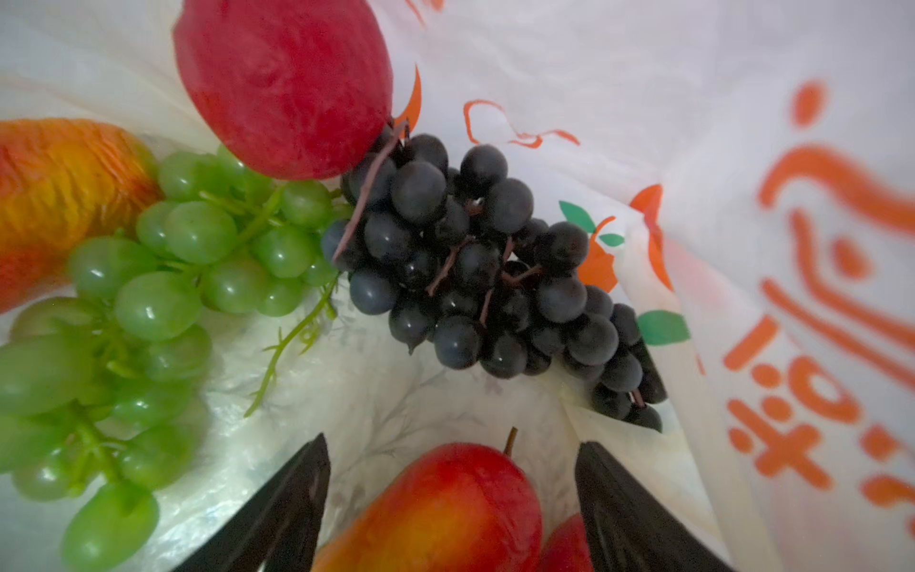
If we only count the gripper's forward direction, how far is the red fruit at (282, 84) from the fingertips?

0.030 metres forward.

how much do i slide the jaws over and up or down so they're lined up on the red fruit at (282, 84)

You'd go 0.044 metres to the left and 0.093 metres up.

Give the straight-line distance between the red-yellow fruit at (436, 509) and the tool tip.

It's 0.016 metres.

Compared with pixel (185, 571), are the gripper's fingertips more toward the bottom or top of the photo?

The gripper's fingertips are closer to the top edge than pixel (185, 571).

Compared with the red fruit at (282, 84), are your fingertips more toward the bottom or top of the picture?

The fingertips are nearer the bottom of the picture than the red fruit at (282, 84).

